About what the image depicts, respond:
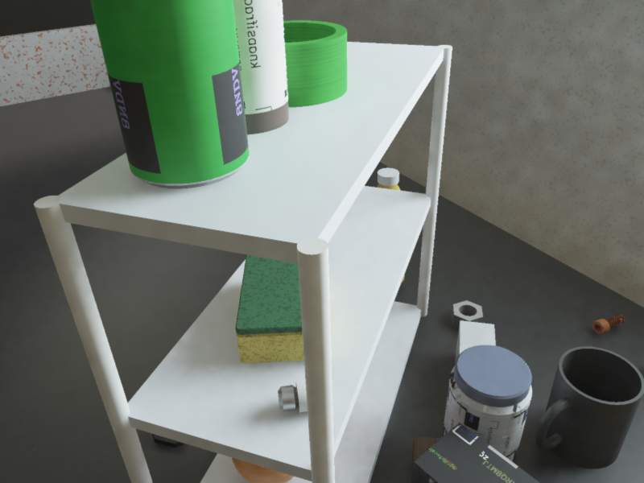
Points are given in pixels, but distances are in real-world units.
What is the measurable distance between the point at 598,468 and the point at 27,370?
688 millimetres

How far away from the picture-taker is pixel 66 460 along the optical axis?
0.601m

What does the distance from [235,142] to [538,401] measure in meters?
0.510

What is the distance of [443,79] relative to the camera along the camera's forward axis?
60.5 centimetres

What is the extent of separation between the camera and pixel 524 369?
54.1 centimetres

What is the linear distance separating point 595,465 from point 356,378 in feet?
1.034

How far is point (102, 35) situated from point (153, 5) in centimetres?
3.8

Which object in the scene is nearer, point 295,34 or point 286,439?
point 286,439

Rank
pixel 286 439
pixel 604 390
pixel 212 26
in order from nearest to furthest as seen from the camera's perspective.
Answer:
pixel 212 26 < pixel 286 439 < pixel 604 390

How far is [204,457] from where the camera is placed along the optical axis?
1.966ft

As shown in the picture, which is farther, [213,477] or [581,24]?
[581,24]

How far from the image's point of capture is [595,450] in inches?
21.98

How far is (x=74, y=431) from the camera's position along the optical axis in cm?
63.4

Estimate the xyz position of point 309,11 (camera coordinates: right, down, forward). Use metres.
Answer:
(-0.034, -0.622, 1.496)

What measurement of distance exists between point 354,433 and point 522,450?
0.181m

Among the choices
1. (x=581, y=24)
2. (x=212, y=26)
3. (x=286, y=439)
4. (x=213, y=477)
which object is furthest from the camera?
(x=581, y=24)

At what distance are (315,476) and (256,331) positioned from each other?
0.394 ft

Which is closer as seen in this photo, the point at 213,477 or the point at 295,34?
the point at 295,34

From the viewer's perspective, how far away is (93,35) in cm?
169.8

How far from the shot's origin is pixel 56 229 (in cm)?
31.8

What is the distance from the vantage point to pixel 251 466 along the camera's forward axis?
1.698 ft

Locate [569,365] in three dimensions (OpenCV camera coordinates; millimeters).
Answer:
(266, 133, 595)

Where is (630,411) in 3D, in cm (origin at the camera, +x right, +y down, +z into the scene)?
(29.7, 16.4, 53.2)
